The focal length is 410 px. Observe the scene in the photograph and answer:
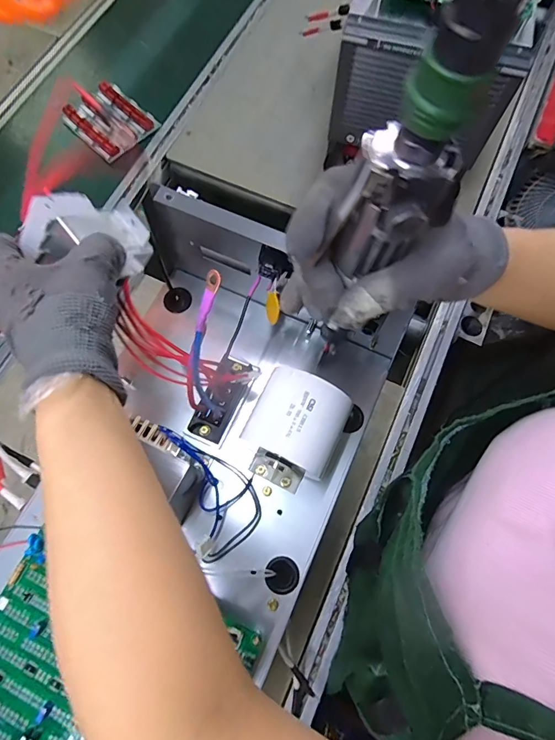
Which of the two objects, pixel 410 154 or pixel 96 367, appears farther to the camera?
pixel 96 367

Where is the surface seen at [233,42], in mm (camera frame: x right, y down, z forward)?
(-99, -734, 922)

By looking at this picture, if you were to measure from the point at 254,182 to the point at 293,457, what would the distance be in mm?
646

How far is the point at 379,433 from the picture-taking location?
0.66 m

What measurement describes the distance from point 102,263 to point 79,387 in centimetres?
8.2

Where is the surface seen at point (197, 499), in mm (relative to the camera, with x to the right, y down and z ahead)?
(-73, 119, 378)

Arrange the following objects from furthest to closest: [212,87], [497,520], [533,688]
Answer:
1. [212,87]
2. [497,520]
3. [533,688]

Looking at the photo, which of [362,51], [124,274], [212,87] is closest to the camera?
[124,274]

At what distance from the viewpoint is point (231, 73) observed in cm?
90.1

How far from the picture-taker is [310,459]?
326 millimetres

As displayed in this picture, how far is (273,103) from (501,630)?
986mm

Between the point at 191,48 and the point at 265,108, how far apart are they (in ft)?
1.00

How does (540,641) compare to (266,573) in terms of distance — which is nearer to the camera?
(540,641)

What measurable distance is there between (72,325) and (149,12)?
1.11m

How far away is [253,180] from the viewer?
800 mm

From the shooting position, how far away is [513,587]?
196 mm

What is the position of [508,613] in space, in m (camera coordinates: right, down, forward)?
(0.106, 0.111, 0.188)

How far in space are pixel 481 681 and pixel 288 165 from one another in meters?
0.82

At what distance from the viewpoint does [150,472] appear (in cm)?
24.0

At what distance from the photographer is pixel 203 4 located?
3.199 feet

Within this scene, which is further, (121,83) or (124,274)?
(121,83)

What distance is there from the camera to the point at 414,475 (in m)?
0.25

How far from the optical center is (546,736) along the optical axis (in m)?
0.14
